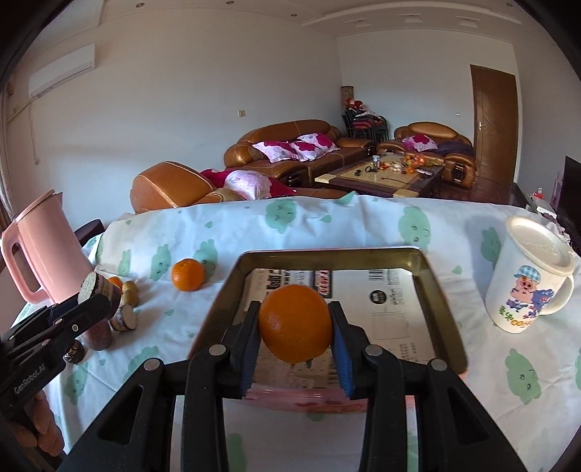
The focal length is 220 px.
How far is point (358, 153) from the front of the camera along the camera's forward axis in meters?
2.868

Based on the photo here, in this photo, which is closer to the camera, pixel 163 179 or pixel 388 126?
pixel 163 179

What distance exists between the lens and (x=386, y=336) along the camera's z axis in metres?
0.181

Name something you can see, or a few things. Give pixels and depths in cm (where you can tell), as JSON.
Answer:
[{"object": "pink tin box", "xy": [444, 301], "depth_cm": 15.0}, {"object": "pink kettle", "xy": [44, 250]}, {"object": "white lidded cartoon mug", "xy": [532, 279]}]

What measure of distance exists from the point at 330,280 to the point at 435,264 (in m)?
0.135

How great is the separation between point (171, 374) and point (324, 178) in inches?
68.10

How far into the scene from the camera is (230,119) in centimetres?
236.9

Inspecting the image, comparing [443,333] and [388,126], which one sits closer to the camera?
[443,333]

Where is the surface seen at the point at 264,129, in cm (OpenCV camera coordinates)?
(-36.3, -154.6, 255.6)

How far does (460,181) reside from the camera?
232.8cm

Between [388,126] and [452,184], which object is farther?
[388,126]

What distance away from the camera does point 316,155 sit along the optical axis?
8.237 ft

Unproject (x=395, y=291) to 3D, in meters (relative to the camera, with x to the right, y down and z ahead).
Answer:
(0.112, 0.045, 0.223)

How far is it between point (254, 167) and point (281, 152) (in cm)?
35.6

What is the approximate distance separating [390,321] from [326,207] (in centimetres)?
17.2

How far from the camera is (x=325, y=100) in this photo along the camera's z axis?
339.9 centimetres

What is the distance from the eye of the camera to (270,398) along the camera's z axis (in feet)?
0.407

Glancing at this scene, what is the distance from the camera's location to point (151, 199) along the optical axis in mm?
1188
